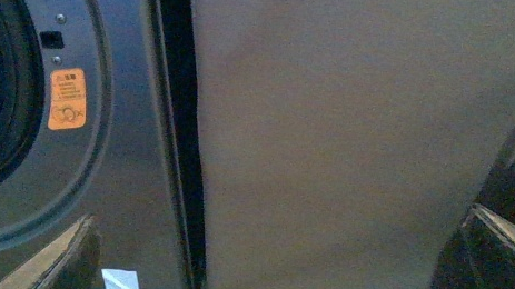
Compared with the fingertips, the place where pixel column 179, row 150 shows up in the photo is higher.
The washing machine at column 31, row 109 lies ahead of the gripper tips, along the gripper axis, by 0.271m.
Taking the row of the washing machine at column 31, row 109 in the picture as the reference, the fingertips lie below it.
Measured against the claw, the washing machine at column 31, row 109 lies left.
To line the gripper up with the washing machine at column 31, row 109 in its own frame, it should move 0.192m left and 0.119m down.
